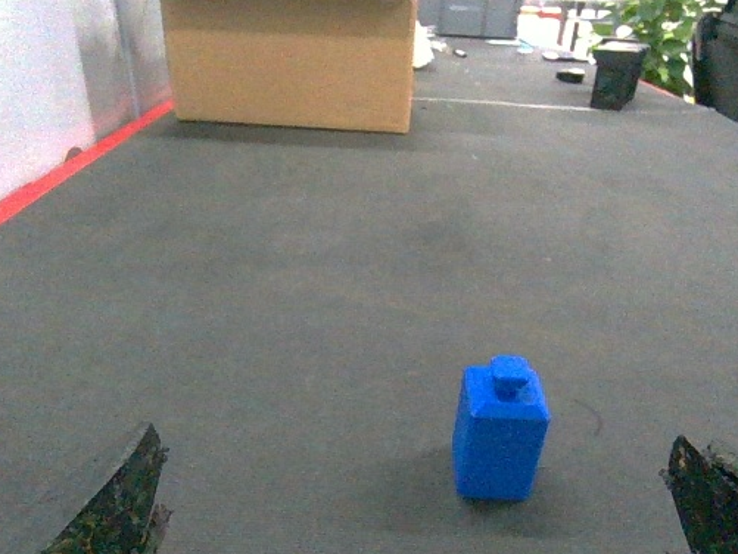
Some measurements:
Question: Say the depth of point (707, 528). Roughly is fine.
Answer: 0.09 m

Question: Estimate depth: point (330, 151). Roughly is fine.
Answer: 1.05 m

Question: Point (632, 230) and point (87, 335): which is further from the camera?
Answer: point (632, 230)

